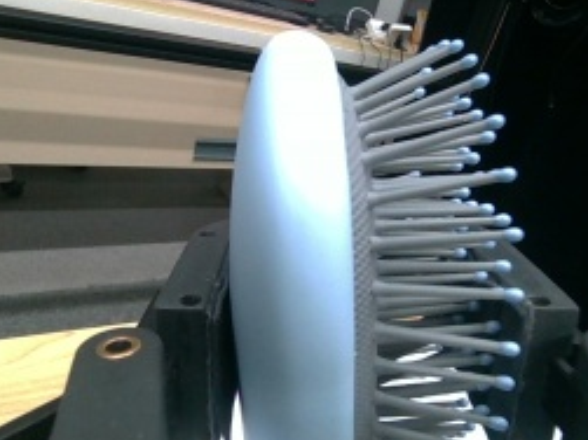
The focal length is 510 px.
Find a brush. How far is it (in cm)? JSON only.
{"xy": [368, 342], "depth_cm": 7.6}
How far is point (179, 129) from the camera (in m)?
1.349
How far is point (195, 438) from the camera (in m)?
0.080
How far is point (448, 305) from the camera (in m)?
0.086
